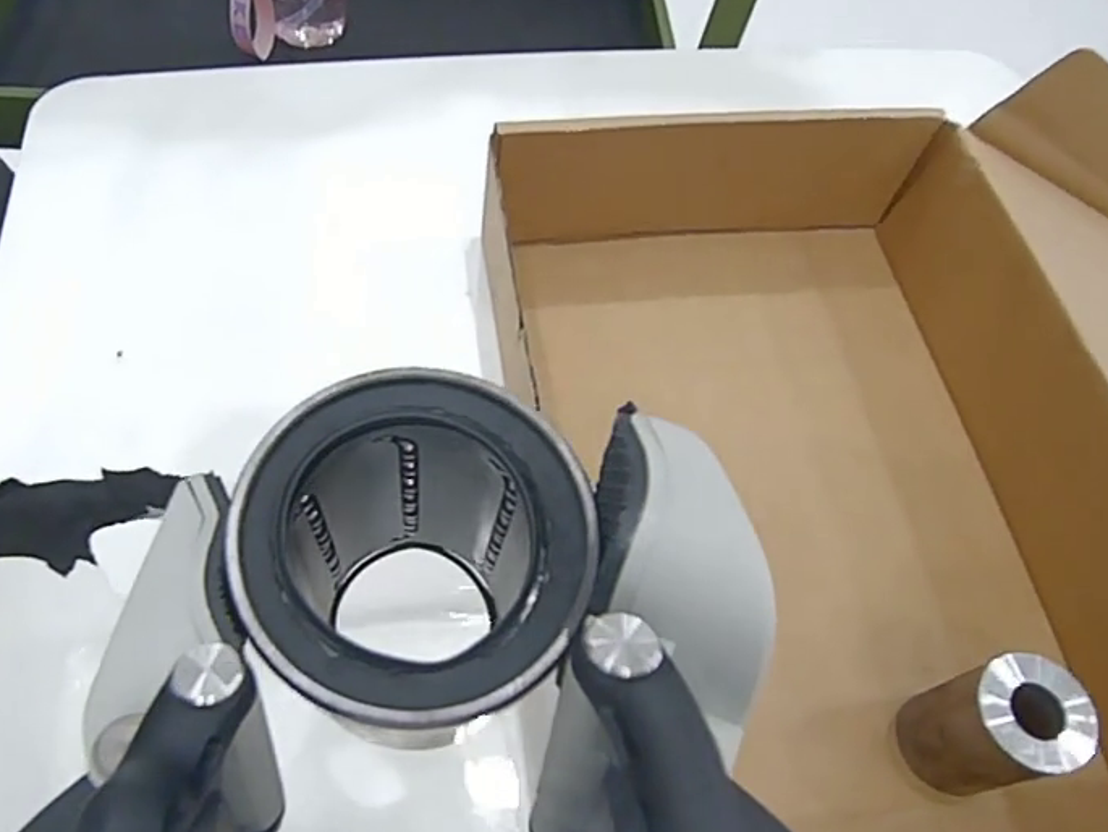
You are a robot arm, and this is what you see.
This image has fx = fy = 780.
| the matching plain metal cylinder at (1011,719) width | 1.5 in. |
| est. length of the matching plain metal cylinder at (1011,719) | 2.4 in. |
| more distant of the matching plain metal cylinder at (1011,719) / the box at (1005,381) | The box. |
